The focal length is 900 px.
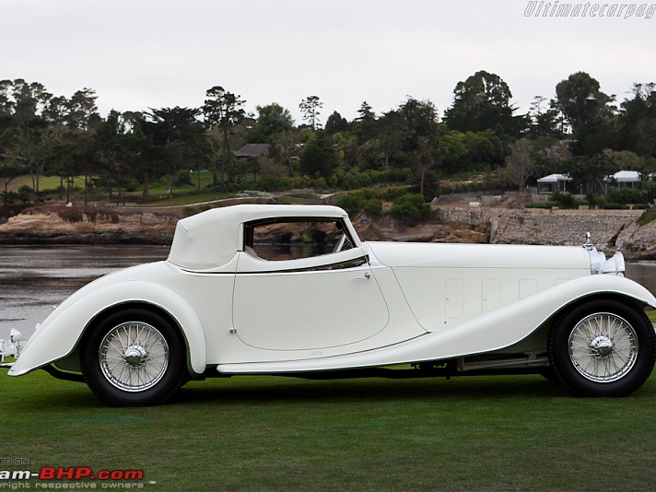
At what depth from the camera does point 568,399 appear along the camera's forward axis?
7.58 metres

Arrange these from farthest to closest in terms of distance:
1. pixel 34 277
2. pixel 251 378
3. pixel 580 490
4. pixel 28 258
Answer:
1. pixel 28 258
2. pixel 34 277
3. pixel 251 378
4. pixel 580 490

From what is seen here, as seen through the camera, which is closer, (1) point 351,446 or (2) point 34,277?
(1) point 351,446

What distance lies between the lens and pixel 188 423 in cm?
685

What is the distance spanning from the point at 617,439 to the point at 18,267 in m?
60.3

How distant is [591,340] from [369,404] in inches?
79.4

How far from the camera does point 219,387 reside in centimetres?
890

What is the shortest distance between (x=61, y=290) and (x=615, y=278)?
127 ft

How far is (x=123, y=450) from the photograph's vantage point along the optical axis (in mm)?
5872

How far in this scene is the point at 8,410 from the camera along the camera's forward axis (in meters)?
7.56

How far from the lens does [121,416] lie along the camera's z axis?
7.20m

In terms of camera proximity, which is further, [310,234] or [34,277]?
[34,277]

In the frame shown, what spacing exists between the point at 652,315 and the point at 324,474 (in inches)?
814

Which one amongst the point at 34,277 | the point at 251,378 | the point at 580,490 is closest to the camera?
the point at 580,490

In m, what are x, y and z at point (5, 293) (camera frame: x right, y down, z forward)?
(-15.05, 2.22, 42.03)

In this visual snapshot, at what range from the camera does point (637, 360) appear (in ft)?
25.2

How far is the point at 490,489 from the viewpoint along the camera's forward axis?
15.6 ft

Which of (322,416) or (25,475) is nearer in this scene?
(25,475)

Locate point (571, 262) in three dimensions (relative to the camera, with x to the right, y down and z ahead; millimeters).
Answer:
(2246, 149, 8223)

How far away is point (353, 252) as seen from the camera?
799 cm

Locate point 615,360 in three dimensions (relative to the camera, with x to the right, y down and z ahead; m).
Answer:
(2.50, 0.99, 7.74)

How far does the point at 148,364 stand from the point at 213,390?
1.12 meters

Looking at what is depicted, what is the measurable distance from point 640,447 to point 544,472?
93 centimetres
